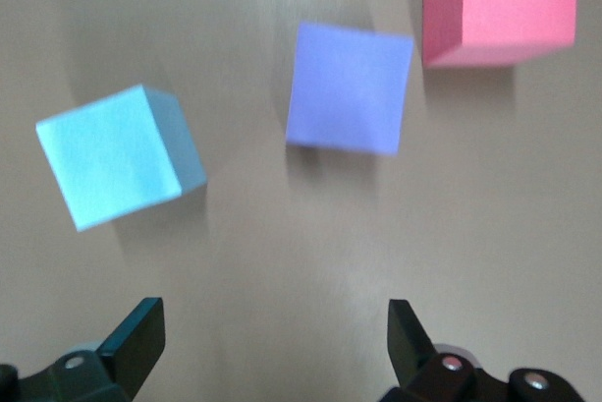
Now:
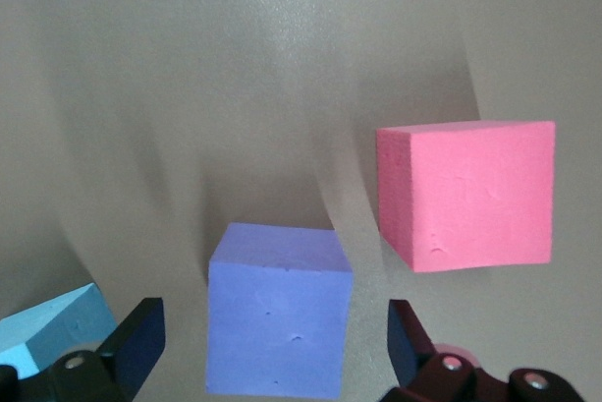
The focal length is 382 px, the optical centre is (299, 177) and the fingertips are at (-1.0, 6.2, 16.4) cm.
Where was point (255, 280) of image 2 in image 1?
[335, 40]
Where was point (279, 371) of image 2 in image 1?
[349, 120]
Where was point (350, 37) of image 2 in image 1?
out of view
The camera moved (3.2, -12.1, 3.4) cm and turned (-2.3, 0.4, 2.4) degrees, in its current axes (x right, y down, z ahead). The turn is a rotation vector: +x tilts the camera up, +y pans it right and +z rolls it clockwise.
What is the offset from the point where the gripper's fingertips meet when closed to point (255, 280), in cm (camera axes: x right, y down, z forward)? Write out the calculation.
Match in image 1: (335, 40)
Lens distortion: small
Without the rotation = (335, 40) rotated by (2.3, -0.4, -2.4) degrees = (327, 21)
Parallax in y = 21 − 280 = -259 px
Pixels from centre = 21 − 177 = -156 px
Depth = (focal length × move down − pixels from centre × move ahead) ÷ parallax = (382 × (-12.1) − (-156) × 3.4) ÷ (-259) = (-4622.2 − (-530.4)) ÷ (-259) = -4091.8 ÷ (-259) = 15.8 cm
Right of the camera = (x − centre x) × depth ÷ focal length = (255 − 299) × 15.8 ÷ 382 = -1.8 cm
Down from the camera = (y − centre y) × depth ÷ focal length = (280 − 177) × 15.8 ÷ 382 = 4.3 cm
From the fingertips = (right, down, depth) − fingertips = (-1.8, 4.3, 15.8) − (-1.0, 6.2, 16.4) = (-0.8, -1.9, -0.6) cm
Between the fingers? no
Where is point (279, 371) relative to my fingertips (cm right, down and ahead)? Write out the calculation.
Match in image 1: (349, 120)
Lens distortion: small
Without the rotation = (349, 120) rotated by (2.3, -0.4, -2.4) degrees = (344, 102)
Parallax in y = 102 − 371 = -269 px
Pixels from centre = 102 − 177 = -75 px
Depth = (focal length × move down − pixels from centre × move ahead) ÷ parallax = (382 × (-12.1) − (-75) × 3.4) ÷ (-269) = (-4622.2 − (-255)) ÷ (-269) = -4367.2 ÷ (-269) = 16.2 cm
Right of the camera = (x − centre x) × depth ÷ focal length = (279 − 299) × 16.2 ÷ 382 = -0.8 cm
Down from the camera = (y − centre y) × depth ÷ focal length = (371 − 177) × 16.2 ÷ 382 = 8.2 cm
From the fingertips = (right, down, depth) − fingertips = (-0.8, 8.2, 16.2) − (-1.0, 6.2, 16.4) = (0.2, 2.0, -0.2) cm
Between the fingers? no
